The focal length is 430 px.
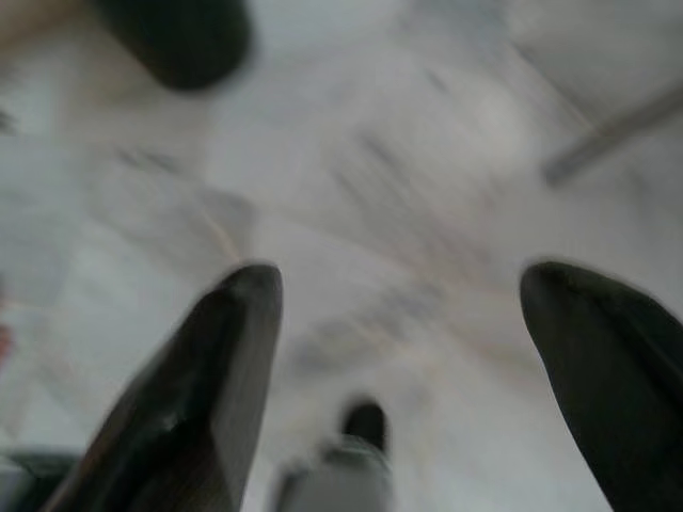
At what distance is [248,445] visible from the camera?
0.075 meters

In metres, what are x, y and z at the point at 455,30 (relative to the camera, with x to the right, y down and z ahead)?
(0.227, -0.425, 0.840)

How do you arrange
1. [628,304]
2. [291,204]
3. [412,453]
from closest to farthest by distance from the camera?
[628,304], [412,453], [291,204]

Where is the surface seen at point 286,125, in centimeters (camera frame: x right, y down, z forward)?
(-9.9, -23.4, 82.1)

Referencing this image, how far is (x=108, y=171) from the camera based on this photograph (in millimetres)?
836

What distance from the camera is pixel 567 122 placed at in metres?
0.814

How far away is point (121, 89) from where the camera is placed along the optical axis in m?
0.872

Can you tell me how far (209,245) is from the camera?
778 mm

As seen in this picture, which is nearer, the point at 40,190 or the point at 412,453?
the point at 412,453

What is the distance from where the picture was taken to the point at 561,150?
80.3cm

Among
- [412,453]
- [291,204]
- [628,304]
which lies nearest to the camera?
[628,304]

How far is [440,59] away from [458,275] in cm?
42.6

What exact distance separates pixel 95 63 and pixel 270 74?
369mm

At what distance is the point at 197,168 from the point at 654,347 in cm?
83.6

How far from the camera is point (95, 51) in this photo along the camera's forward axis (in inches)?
35.30

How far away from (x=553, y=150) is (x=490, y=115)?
134 mm

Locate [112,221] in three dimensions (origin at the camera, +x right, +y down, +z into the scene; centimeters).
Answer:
(-42.5, -5.2, 81.5)

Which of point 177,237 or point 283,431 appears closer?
point 283,431

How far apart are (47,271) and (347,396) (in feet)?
1.976

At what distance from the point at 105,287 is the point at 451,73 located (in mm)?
758

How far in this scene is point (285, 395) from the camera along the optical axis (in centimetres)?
66.2

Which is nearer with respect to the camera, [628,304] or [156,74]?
[628,304]

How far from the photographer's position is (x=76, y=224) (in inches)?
32.30
